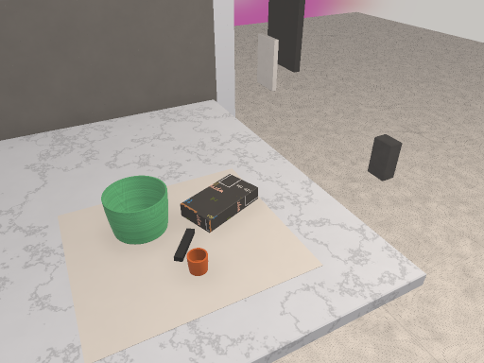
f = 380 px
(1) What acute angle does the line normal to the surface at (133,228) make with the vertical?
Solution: 85 deg
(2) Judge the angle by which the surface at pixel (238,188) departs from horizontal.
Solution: 0 deg
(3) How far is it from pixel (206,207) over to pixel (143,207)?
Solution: 13.4 centimeters
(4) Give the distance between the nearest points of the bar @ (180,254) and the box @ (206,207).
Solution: 1.7 centimeters
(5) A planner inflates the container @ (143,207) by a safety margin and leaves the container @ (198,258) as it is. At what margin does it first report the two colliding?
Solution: 8.9 centimeters
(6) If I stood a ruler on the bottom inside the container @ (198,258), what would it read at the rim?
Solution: 2.4 centimeters
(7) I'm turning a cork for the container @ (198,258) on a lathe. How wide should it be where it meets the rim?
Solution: 2.8 centimeters
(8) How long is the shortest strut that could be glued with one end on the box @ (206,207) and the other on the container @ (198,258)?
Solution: 7.1 centimeters
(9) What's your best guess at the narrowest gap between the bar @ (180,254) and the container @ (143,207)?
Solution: 3.9 centimeters
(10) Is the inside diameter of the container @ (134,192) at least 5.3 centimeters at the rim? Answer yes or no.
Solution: Yes
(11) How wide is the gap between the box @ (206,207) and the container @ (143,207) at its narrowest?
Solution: 2.4 centimeters
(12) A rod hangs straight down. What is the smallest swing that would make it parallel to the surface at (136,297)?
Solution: 90 deg
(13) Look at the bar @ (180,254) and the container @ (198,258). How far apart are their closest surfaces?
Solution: 1.6 centimeters
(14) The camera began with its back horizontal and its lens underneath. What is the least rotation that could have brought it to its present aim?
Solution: 56 deg
